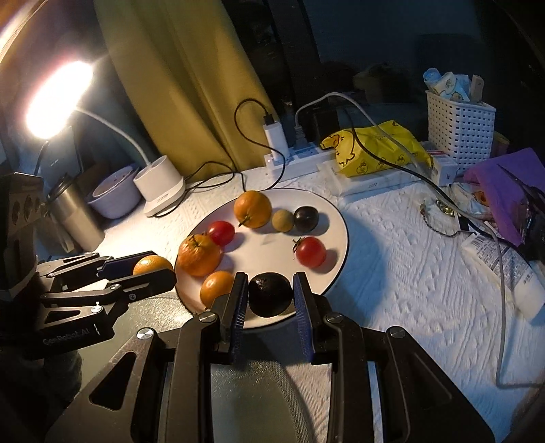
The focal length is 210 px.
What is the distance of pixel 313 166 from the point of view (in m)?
0.321

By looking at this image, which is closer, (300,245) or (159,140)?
(300,245)

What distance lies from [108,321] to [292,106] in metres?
0.423

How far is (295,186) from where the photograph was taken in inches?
12.08

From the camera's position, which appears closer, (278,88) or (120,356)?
(120,356)

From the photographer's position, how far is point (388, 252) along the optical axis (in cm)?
17.8

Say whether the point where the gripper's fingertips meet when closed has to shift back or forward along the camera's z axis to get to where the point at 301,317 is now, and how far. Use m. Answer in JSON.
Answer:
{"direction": "back", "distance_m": 0.041}

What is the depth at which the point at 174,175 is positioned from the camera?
0.397 meters

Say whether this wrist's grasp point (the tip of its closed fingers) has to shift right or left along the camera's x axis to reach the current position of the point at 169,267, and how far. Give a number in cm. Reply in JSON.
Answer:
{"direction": "left", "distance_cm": 8.2}

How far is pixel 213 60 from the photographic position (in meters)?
0.248

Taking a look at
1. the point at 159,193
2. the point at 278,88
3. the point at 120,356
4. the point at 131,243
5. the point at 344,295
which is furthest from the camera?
the point at 159,193

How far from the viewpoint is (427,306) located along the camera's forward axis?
0.409 feet

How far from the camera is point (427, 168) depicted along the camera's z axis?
228 millimetres

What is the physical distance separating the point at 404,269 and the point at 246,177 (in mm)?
304

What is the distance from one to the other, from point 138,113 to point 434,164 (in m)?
0.524

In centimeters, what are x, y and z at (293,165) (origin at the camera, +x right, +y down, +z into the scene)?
(3.6, -8.9, 31.8)

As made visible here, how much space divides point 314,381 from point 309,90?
1.394 feet

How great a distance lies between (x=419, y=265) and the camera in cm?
15.5

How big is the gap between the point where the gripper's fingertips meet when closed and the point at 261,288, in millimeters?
16

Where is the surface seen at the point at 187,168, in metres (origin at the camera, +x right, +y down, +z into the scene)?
(-0.178, -0.117, 0.417)

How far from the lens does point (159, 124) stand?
0.338m

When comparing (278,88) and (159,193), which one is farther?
(159,193)

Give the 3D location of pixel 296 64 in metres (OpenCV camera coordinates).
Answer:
(0.048, -0.288, 0.301)

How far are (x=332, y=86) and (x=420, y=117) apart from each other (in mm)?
261

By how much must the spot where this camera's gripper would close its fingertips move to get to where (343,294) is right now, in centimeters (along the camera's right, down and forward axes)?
(6.1, 2.4, 3.4)

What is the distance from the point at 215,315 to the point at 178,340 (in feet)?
0.066

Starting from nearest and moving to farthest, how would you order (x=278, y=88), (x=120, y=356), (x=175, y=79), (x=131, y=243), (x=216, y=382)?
(x=120, y=356) → (x=216, y=382) → (x=175, y=79) → (x=131, y=243) → (x=278, y=88)
